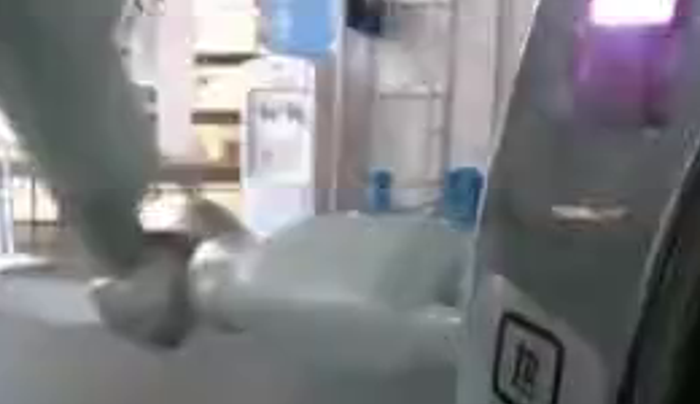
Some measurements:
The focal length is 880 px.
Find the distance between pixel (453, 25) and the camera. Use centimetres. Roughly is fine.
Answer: about 352 cm
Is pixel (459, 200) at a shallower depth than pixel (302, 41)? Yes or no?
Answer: yes
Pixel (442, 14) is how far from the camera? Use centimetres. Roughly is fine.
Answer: about 352 cm
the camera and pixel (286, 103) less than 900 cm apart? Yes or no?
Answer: yes
